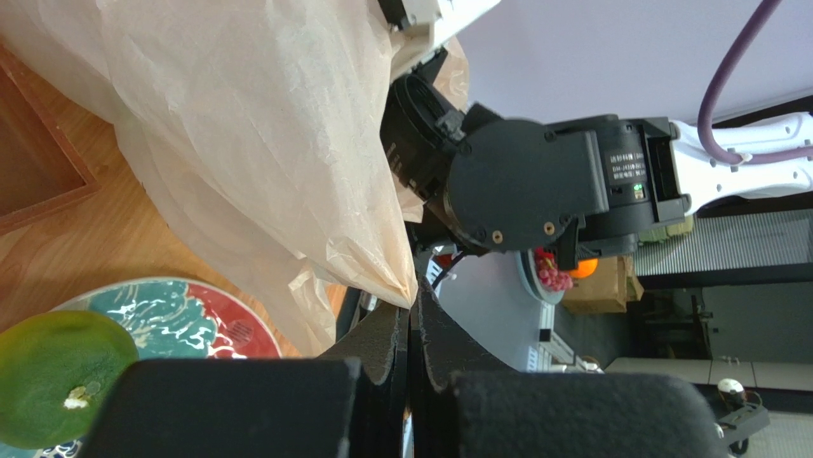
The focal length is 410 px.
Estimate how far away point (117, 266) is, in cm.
30.6
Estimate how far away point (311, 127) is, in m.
0.12
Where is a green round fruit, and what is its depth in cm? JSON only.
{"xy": [68, 350], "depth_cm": 21.8}
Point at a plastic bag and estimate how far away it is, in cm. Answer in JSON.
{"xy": [235, 86], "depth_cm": 12.6}
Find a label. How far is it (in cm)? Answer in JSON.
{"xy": [625, 163], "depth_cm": 20.5}
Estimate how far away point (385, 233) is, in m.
0.13
